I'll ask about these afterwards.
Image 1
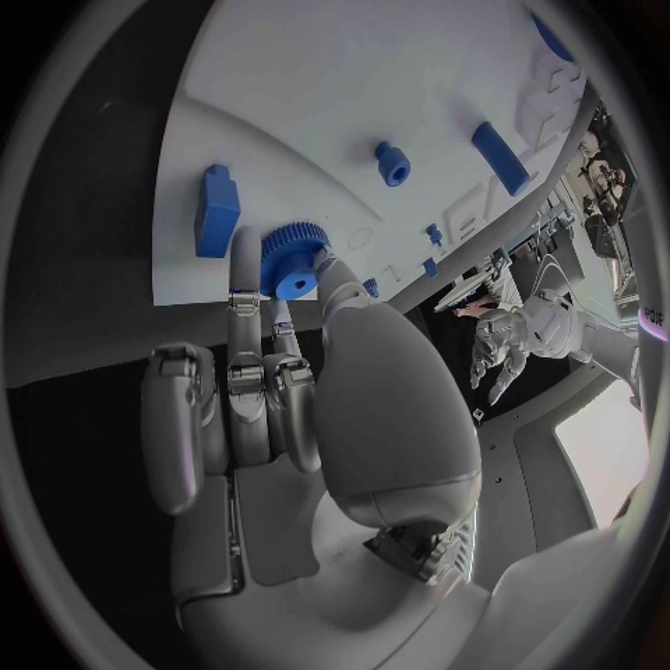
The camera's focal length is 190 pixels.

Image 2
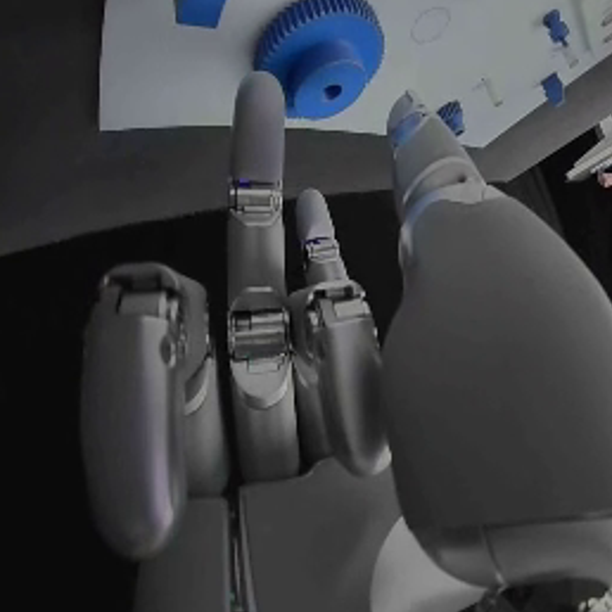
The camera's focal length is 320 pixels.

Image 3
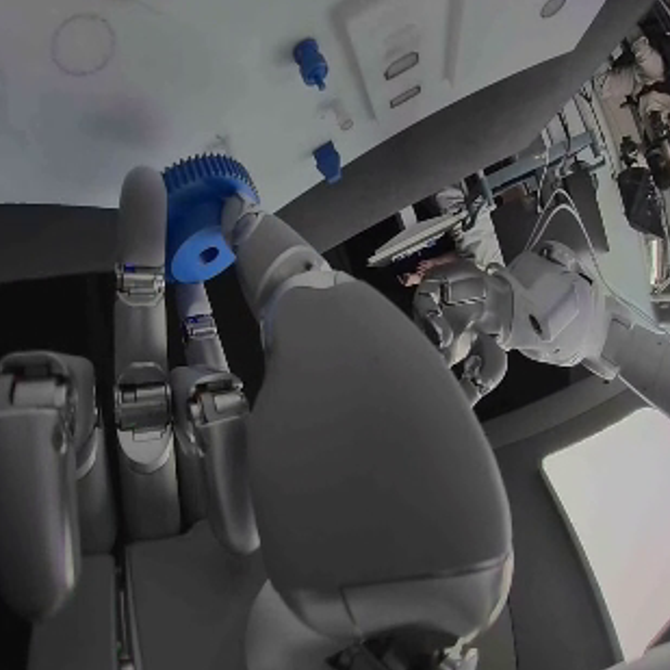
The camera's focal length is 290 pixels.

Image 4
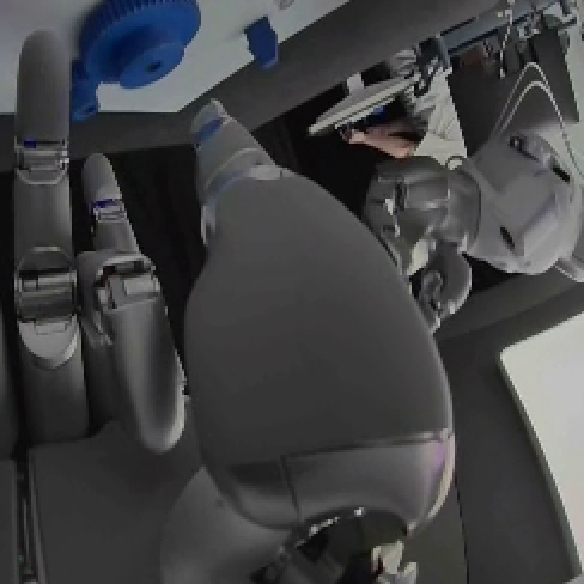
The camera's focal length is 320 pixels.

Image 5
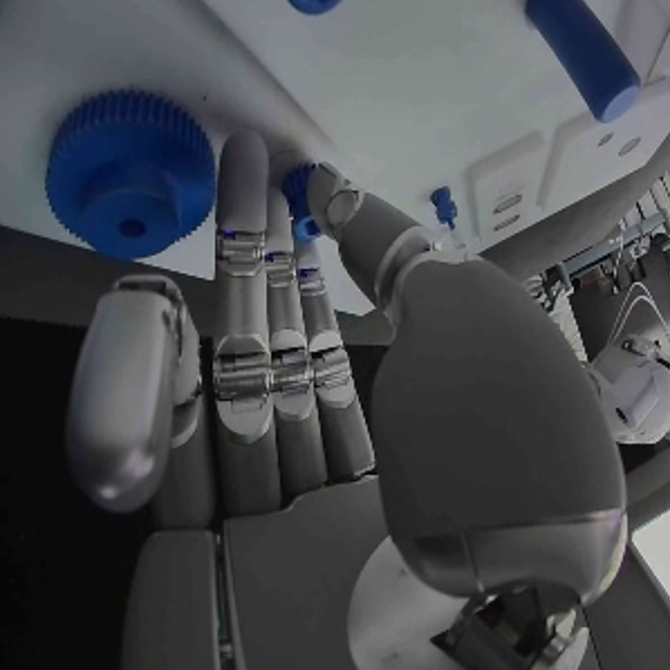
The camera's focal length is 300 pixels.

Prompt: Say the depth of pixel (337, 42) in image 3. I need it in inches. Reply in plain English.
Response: Approximately 4.9 inches.

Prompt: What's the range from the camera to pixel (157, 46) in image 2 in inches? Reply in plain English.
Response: About 4.2 inches.

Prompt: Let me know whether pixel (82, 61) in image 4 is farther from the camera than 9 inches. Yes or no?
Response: no

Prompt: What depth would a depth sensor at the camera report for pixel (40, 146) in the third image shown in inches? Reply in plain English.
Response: The camera is 2.9 inches from pixel (40, 146) in the third image shown.

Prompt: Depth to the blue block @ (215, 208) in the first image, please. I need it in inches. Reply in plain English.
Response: About 2.0 inches.

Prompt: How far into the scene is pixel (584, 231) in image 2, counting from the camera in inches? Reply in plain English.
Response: Around 76.4 inches.

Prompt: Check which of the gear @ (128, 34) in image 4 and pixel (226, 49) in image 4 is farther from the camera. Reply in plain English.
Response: Pixel (226, 49) in image 4, it's more distant.

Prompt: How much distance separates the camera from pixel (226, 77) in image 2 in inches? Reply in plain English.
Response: Roughly 5.2 inches.

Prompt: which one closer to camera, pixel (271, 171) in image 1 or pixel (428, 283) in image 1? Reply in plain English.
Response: The closer one is pixel (271, 171) in image 1.

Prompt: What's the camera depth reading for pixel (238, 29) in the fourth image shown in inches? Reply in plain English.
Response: It's roughly 7.0 inches from the lens.

